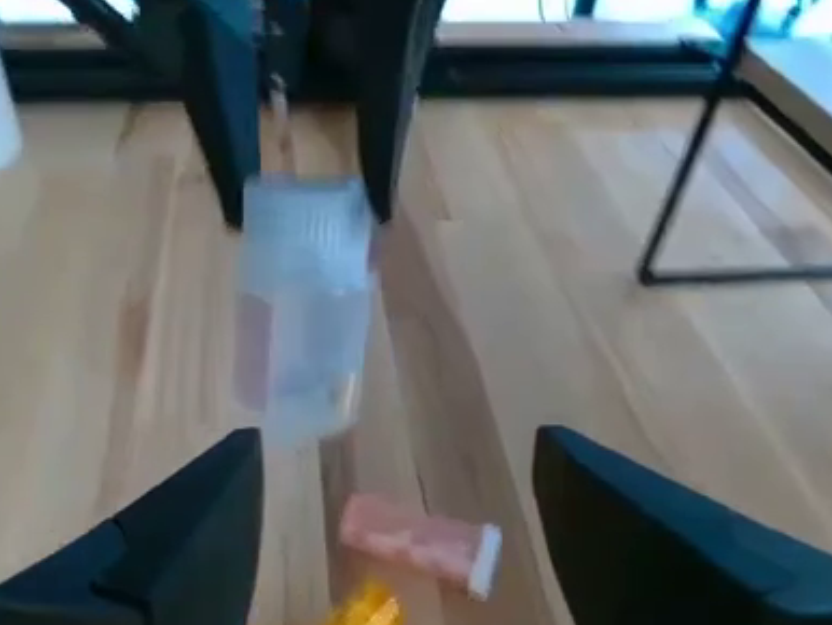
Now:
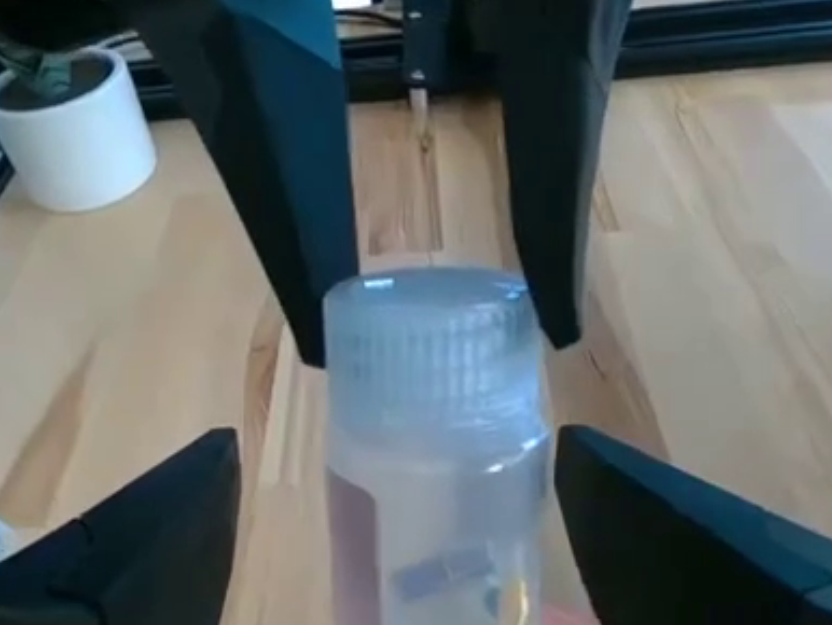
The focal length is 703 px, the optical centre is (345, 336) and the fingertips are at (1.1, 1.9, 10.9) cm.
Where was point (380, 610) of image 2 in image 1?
[268, 373]
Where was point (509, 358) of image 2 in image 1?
[352, 227]
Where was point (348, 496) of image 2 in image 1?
[253, 305]
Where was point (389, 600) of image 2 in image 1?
[274, 369]
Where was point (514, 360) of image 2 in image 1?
[354, 228]
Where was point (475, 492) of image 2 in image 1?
[329, 305]
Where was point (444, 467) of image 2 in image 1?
[312, 287]
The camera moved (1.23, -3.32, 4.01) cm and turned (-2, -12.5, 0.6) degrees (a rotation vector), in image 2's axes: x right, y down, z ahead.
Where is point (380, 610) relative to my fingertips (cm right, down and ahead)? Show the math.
Match in image 1: (268, 373)
Lens distortion: small
Corrected for the turn = (268, 373) rotated by (2, 12.5, -0.6) degrees = (422, 348)
Disparity in y = 348 - 610 = -262 px
Pixels from centre = 348 - 336 = 12 px
Depth = (focal length * move down - pixels from centre * move ahead) / disparity = (703 * (-3.32) - 12 * 4.01) / (-262) = (-2333.96 - 48.12) / (-262) = -2382.08 / (-262) = 9.1 cm
Right of the camera = (x - centre x) * depth / focal length = (380 - 345) * 9.1 / 703 = 0.5 cm
Down from the camera = (y - centre y) * depth / focal length = (610 - 336) * 9.1 / 703 = 3.5 cm
From the fingertips = (right, down, depth) - fingertips = (0.5, 3.5, 9.1) - (1.1, 1.9, 10.9) = (-0.6, 1.6, -1.8) cm
Would closing now pinch that exact spot? yes
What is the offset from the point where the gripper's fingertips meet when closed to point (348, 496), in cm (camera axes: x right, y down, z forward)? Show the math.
Match in image 1: (253, 305)
Lens distortion: small
Corrected for the turn = (253, 305) rotated by (2, 12.5, -0.6) degrees = (407, 281)
Disparity in y = 281 - 496 = -215 px
Pixels from centre = 281 - 336 = -55 px
Depth = (focal length * move down - pixels from centre * move ahead) / disparity = (703 * (-3.32) - (-55) * 4.01) / (-215) = (-2333.96 - (-220.55)) / (-215) = -2113.41 / (-215) = 9.8 cm
Right of the camera = (x - centre x) * depth / focal length = (348 - 345) * 9.8 / 703 = 0.0 cm
Down from the camera = (y - centre y) * depth / focal length = (496 - 336) * 9.8 / 703 = 2.2 cm
From the fingertips = (right, down, depth) - fingertips = (0.0, 2.2, 9.8) - (1.1, 1.9, 10.9) = (-1.1, 0.3, -1.1) cm
Would closing now pinch that exact spot? yes
